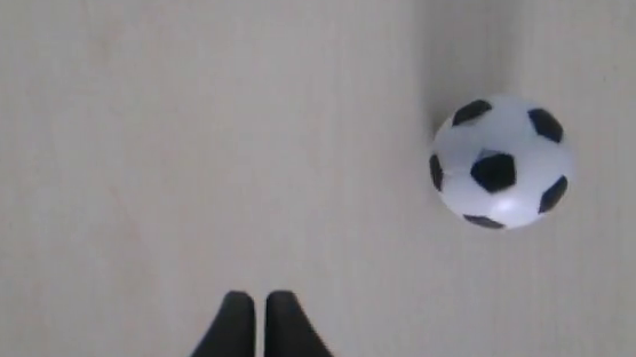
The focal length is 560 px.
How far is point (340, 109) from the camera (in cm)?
16.8
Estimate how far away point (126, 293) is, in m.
0.16
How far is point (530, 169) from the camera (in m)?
0.14
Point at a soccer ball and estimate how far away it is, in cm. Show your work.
Pixel: (501, 163)
Edges: (469, 104), (534, 221)
Span in the image = √((534 − 469)² + (221 − 104)²) = 134 px
Real span ≈ 3.4 cm
Distance from the camera = focal length × real span / span in the image = 560 × 3.4 / 134 = 14.2 cm
